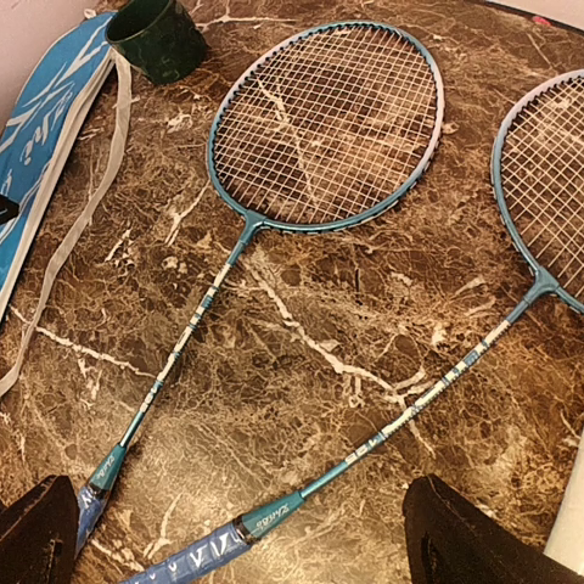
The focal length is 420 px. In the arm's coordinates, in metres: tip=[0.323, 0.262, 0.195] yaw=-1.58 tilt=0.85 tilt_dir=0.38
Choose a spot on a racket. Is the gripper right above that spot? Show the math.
Racket: at (565, 158)
Spot straight below the gripper: (350, 453)
Error right in the image ≈ 0.188 m
Error up in the image ≈ 0.187 m
Image right, in the arm's axes = (cos(yaw), sin(yaw)) = (cos(-1.58), sin(-1.58)) = (-0.009, -1.000)
Image up, in the arm's axes = (-sin(yaw), cos(yaw)) = (1.000, -0.009)
Move = error right × image right + error up × image up = 0.188 × (-0.009, -1.000) + 0.187 × (1.000, -0.009) = (0.185, -0.190) m
Goal = tip + move = (0.323, 0.262) + (0.185, -0.190) = (0.508, 0.072) m
Distance to move = √(0.185² + (-0.190)²) = 0.265 m
Lined up (within 0.02 m)? 0.265 ≥ 0.02, so no
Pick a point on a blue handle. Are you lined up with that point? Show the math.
Blue handle: at (224, 544)
Spot straight below the gripper: (350, 453)
Error right in the image ≈ -0.084 m
Error up in the image ≈ -0.064 m
Image right, in the arm's axes = (cos(yaw), sin(yaw)) = (cos(-1.58), sin(-1.58)) = (-0.009, -1.000)
Image up, in the arm's axes = (-sin(yaw), cos(yaw)) = (1.000, -0.009)
Move = error right × image right + error up × image up = -0.084 × (-0.009, -1.000) + (-0.064) × (1.000, -0.009) = (-0.063, 0.085) m
Goal = tip + move = (0.323, 0.262) + (-0.063, 0.085) = (0.260, 0.347) m
Distance to move = √((-0.063)² + 0.085²) = 0.106 m
Lined up (within 0.02 m)? 0.106 ≥ 0.02, so no
